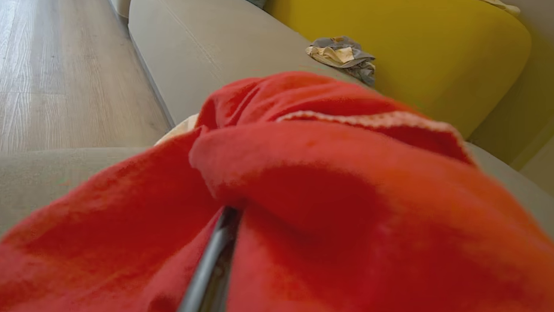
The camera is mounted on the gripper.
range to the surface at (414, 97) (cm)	81.5
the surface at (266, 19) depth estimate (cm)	102.4
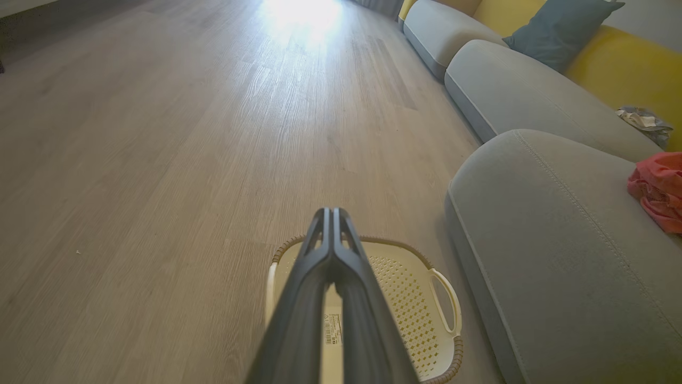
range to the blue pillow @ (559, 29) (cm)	135.3
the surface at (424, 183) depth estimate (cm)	92.2
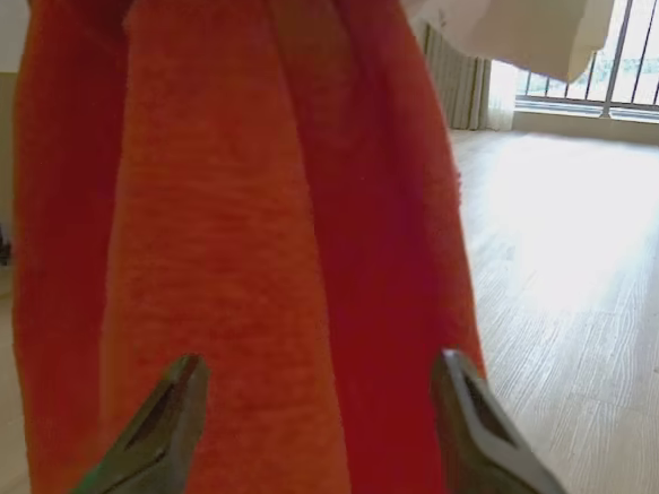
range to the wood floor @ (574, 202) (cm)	209.5
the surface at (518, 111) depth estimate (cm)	351.6
